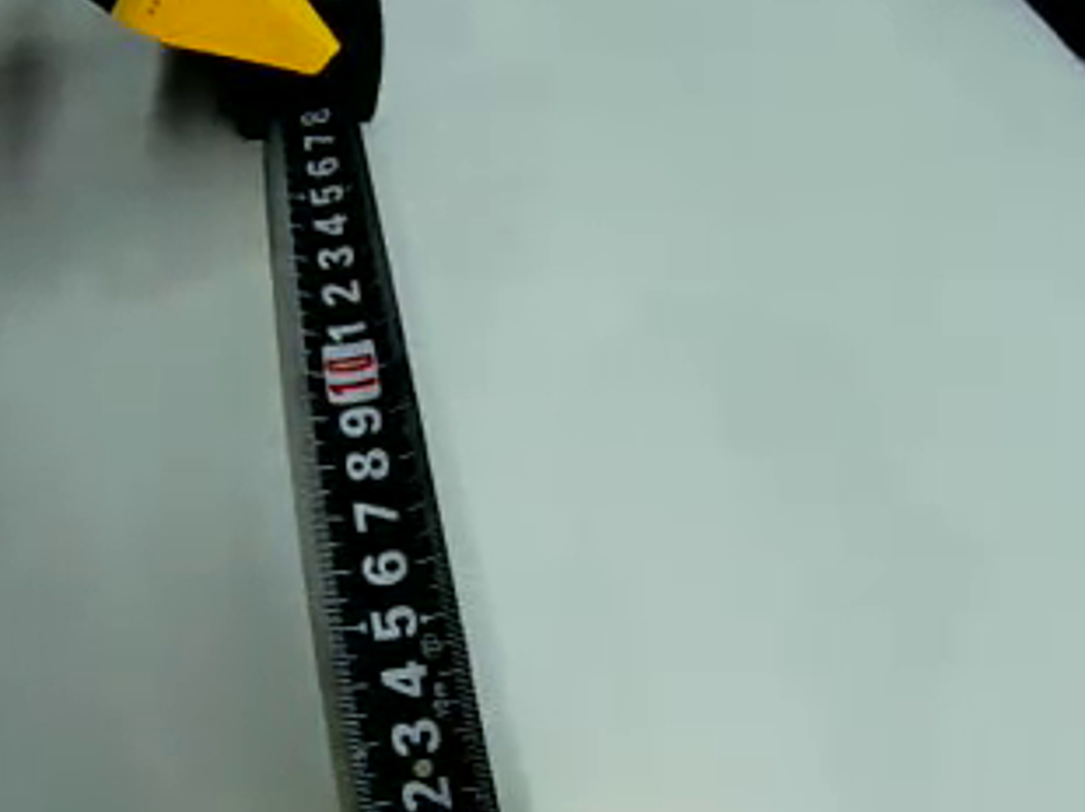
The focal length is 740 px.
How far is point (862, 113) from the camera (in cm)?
18.9
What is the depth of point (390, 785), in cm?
11.2
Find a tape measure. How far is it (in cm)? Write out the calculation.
Position in the image: (383, 596)
Edges: (306, 528), (437, 502)
Apparent size = √((437 − 306)² + (528 − 502)²) = 134 px
Actual size ≈ 2.4 cm
Depth = focal length × actual size ÷ apparent size = 740 × 2.4 ÷ 134 = 13.3 cm
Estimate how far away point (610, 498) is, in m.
0.15
